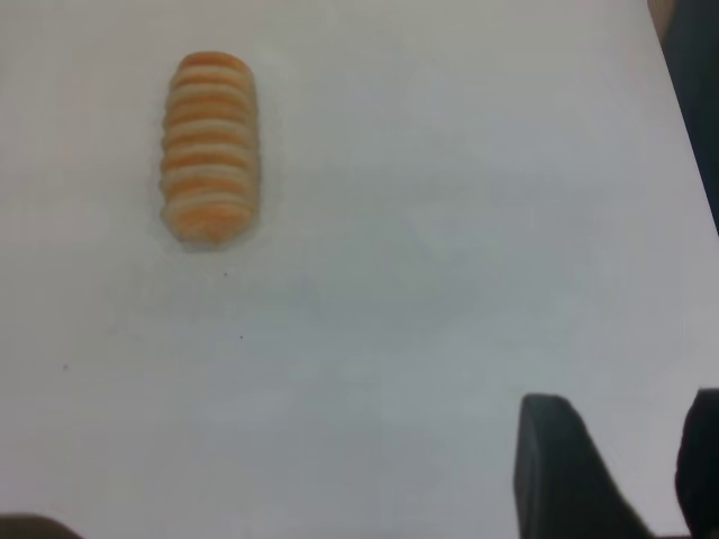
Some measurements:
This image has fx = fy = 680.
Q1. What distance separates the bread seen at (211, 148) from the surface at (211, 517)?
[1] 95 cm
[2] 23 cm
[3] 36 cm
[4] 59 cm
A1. 2

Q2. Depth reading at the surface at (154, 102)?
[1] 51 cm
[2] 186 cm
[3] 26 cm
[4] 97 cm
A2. 1

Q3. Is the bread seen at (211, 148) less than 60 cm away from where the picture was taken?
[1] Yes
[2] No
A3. 1

